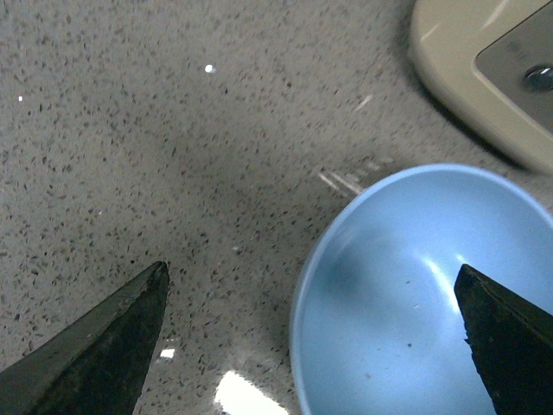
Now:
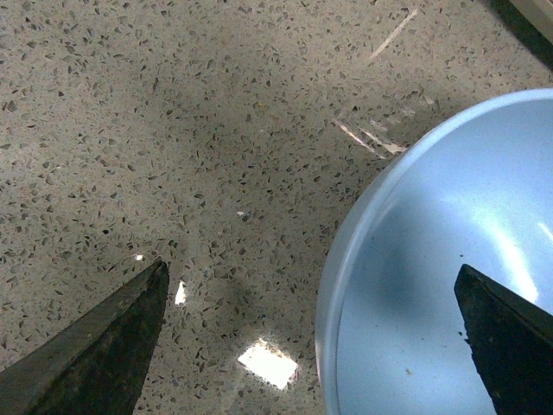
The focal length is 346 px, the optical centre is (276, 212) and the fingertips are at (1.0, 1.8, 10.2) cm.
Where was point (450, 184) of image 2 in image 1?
[392, 226]
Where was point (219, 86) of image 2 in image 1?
[221, 153]
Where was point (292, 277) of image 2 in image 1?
[274, 298]
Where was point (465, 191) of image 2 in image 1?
[405, 230]
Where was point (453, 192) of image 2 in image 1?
[396, 232]
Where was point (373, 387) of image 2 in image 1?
[339, 386]
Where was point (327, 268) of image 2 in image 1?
[297, 286]
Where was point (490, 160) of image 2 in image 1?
[424, 209]
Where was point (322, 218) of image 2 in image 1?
[298, 252]
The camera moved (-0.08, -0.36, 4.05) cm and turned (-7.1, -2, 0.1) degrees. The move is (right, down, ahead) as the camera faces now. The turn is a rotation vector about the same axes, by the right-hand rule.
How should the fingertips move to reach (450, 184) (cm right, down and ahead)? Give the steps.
Same point in image 1: (392, 226)
Lens distortion: small
Without the rotation = (392, 226) rotated by (7.1, 2, -0.1) degrees = (406, 183)
Parallax in x = 406 - 450 = -44 px
Pixels from centre = 406 - 276 = 130 px
Depth = (focal length * move right - pixels from centre * move ahead) / parallax = (346 * (-0.08) - 130 * 4.05) / (-44) = (-27.68 - 526.5) / (-44) = -554.18 / (-44) = 12.6 cm
Right of the camera = (x - centre x) * depth / focal length = (450 - 276) * 12.6 / 346 = 6.3 cm
Down from the camera = (y - centre y) * depth / focal length = (184 - 212) * 12.6 / 346 = -1.0 cm
Offset = (right, down, depth) - fingertips = (6.3, -1.0, 12.6) - (1.0, 1.8, 10.2) = (5.3, -2.8, 2.4) cm
Between the fingers? no
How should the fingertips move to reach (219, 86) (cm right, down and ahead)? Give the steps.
Same point in image 1: (221, 153)
Lens distortion: small
Without the rotation = (221, 153) rotated by (7.1, 2, -0.1) degrees = (232, 108)
Parallax in y = 108 - 86 = 22 px
Pixels from centre = 108 - 212 = -104 px
Depth = (focal length * move down - pixels from centre * move ahead) / parallax = (346 * (-0.36) - (-104) * 4.05) / 22 = (-124.56 - (-421.2)) / 22 = 296.64 / 22 = 13.5 cm
Right of the camera = (x - centre x) * depth / focal length = (219 - 276) * 13.5 / 346 = -2.2 cm
Down from the camera = (y - centre y) * depth / focal length = (86 - 212) * 13.5 / 346 = -4.9 cm
Offset = (right, down, depth) - fingertips = (-2.2, -4.9, 13.5) - (1.0, 1.8, 10.2) = (-3.2, -6.7, 3.3) cm
Between the fingers? no
